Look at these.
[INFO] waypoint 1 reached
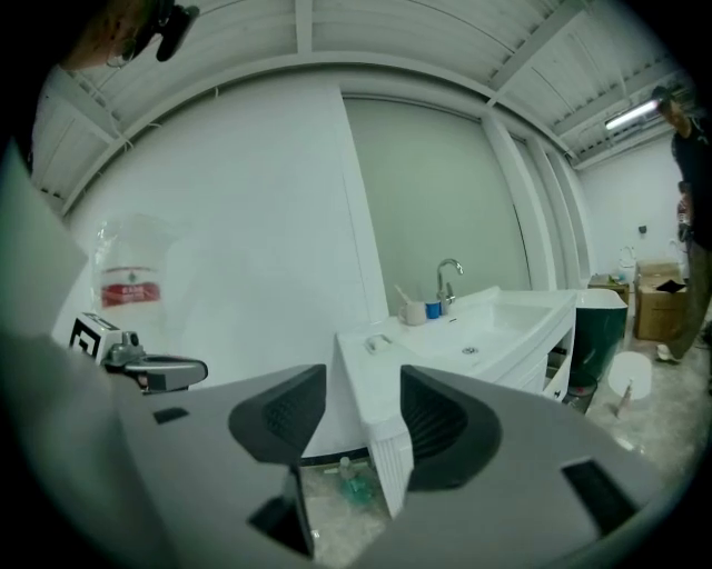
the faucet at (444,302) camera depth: 0.755 meters
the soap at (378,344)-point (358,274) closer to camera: the soap at (378,344)
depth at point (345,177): 0.765 meters
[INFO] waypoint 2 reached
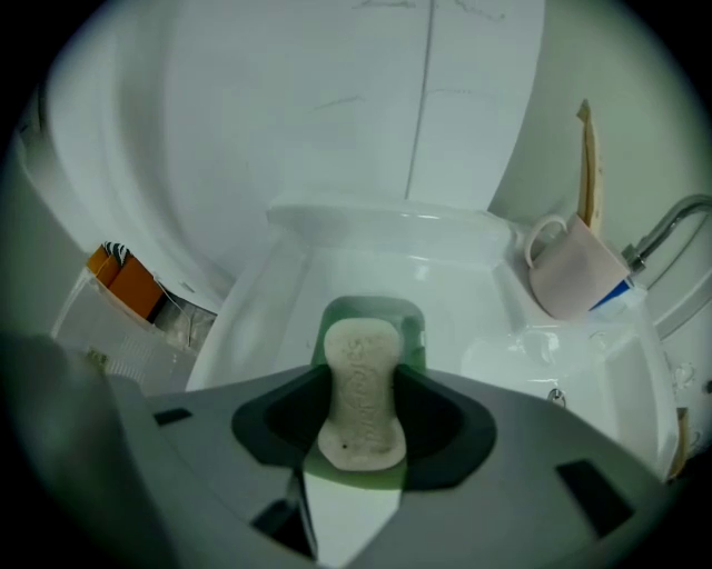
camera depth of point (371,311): 0.127 meters
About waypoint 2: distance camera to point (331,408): 0.094 meters
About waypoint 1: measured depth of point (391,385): 0.333 meters
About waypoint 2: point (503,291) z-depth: 0.154 meters
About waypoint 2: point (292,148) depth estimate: 0.158 meters
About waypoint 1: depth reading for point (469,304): 0.814 meters
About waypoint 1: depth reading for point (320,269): 0.729 meters
